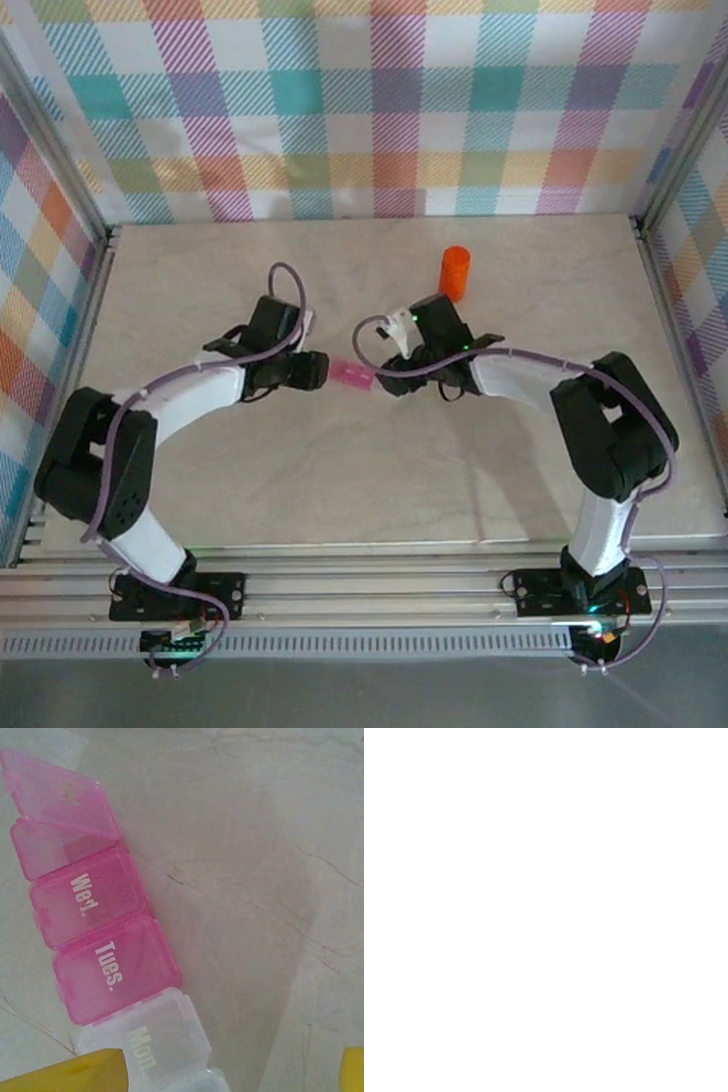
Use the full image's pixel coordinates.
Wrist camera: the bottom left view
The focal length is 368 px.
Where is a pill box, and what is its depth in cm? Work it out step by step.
Pixel: (97, 939)
Opposite edges: (58, 991), (168, 945)
Apparent size = √((168 − 58)² + (991 − 945)²) = 119 px
True size ≈ 4.1 cm
Distance from the camera = focal length × true size ÷ apparent size = 368 × 4.1 ÷ 119 = 12.7 cm
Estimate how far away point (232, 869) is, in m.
0.157
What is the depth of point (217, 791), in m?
0.166
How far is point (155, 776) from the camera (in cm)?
16.9
